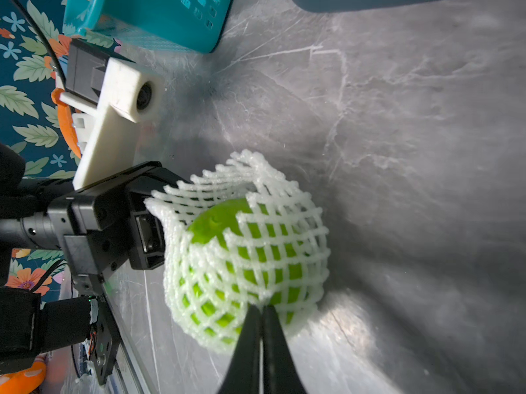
The distance separating the blue basket at pixel (158, 25) from the fingertips is 22.4 centimeters.
